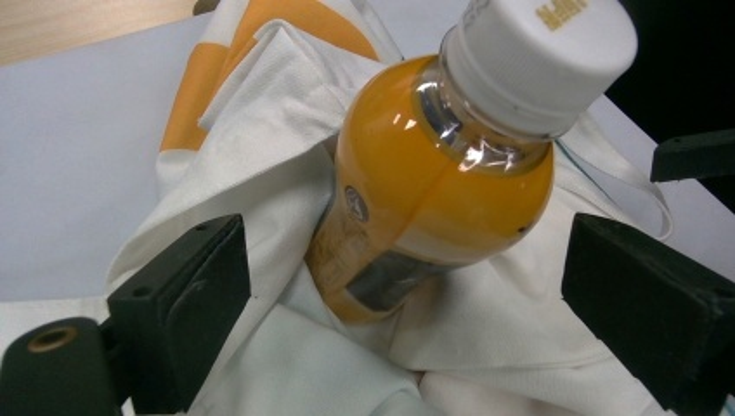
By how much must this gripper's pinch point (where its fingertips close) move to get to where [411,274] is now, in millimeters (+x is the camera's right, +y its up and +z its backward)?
(4, -14, -7)

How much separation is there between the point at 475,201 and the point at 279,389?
11.1 centimetres

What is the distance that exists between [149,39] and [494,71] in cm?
25.6

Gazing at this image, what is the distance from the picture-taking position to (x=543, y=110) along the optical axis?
6.8 cm

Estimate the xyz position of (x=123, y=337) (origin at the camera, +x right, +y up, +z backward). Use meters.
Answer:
(-0.039, -0.021, -0.060)

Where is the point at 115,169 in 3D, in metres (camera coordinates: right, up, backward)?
(-0.136, 0.021, -0.201)

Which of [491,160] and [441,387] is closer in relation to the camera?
[491,160]

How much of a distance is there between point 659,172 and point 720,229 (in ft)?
0.61

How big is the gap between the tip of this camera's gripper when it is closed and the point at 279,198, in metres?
0.06

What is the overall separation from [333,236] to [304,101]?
5.2cm

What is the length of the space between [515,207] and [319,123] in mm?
78

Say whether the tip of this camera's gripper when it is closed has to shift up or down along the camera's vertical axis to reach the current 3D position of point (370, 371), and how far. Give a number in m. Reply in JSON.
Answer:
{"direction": "down", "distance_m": 0.056}

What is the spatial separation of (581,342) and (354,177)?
0.440 feet

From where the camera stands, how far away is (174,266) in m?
0.07

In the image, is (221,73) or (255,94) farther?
(221,73)

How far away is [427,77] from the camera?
8.6 centimetres

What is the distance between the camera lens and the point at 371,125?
3.54 inches

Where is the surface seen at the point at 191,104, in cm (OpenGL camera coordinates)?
(-9.0, 5.3, -19.1)

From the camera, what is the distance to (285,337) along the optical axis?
0.15 meters

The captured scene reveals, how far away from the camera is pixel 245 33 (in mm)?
177

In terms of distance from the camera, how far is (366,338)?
0.18 m

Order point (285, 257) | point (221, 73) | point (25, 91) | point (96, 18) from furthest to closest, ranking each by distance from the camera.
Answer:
1. point (96, 18)
2. point (25, 91)
3. point (221, 73)
4. point (285, 257)

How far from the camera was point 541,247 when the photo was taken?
207 millimetres

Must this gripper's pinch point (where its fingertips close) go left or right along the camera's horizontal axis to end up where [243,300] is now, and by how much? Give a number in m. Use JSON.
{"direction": "left", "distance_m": 0.039}

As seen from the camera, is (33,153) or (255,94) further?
(33,153)

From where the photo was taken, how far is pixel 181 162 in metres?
0.19

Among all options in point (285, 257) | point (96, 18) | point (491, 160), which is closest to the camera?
point (491, 160)
